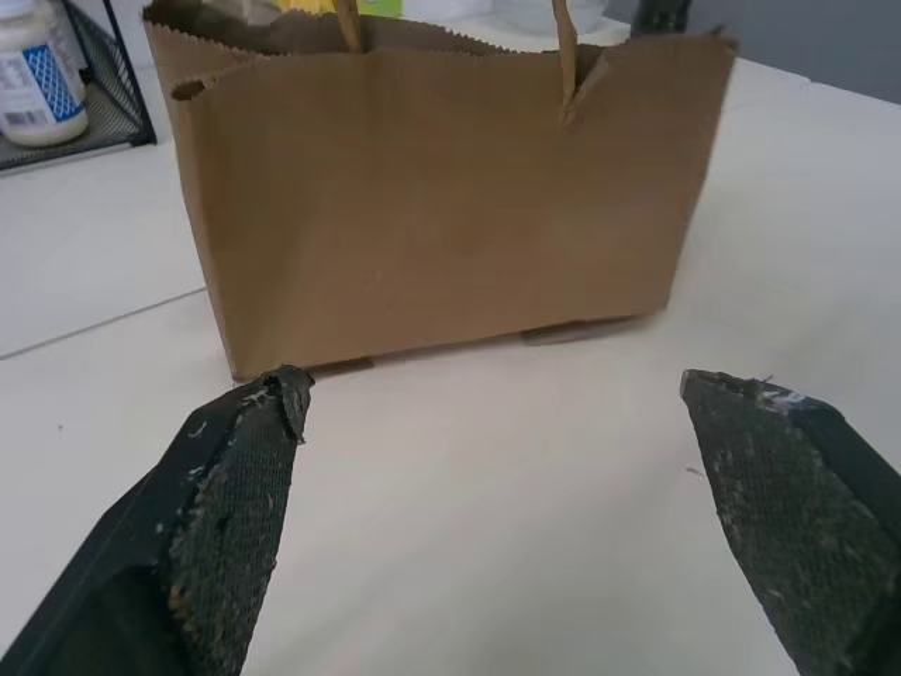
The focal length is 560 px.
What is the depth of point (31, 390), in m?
0.24
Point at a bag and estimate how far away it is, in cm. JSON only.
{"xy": [401, 183], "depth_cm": 19.4}
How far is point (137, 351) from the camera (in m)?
0.26
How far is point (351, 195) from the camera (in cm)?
19.3
